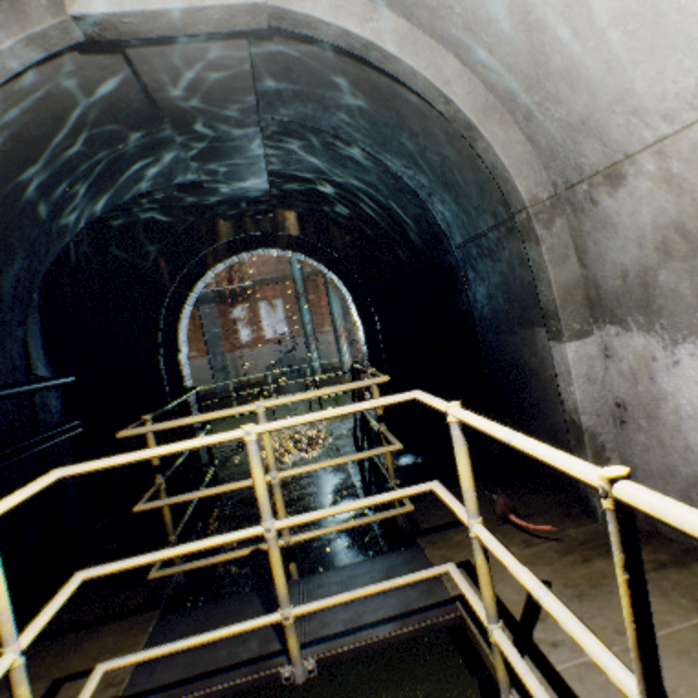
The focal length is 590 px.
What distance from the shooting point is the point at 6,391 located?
17.5 ft

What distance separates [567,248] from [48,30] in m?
3.31

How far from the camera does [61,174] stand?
219 inches

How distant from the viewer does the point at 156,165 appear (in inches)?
268

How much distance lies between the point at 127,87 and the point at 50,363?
166 inches

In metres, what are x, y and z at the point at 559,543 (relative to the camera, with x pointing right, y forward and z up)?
(1.39, 3.69, -1.27)

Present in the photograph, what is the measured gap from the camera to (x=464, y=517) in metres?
2.55

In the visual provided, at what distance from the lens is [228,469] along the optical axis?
1231 centimetres

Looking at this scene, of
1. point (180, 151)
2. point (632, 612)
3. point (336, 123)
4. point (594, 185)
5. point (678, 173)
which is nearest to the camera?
point (632, 612)

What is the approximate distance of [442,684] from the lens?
398cm

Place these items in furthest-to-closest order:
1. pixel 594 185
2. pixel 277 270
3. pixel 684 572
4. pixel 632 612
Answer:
pixel 277 270
pixel 594 185
pixel 684 572
pixel 632 612

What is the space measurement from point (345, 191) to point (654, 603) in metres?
6.41

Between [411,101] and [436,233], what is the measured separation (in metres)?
2.10

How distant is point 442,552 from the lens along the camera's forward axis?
13.1 feet

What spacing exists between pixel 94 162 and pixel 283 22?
9.41 ft

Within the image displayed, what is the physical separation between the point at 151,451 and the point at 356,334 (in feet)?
73.1

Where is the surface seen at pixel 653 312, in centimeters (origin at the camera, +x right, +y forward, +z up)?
(171, 309, 21)

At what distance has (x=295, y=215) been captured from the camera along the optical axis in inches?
413

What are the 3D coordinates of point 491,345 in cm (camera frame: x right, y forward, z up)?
(151, 593, 4)

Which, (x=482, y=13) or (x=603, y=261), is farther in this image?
(x=603, y=261)

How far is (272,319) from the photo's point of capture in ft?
83.8

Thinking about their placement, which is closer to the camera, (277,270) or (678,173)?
(678,173)

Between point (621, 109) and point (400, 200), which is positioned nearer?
point (621, 109)
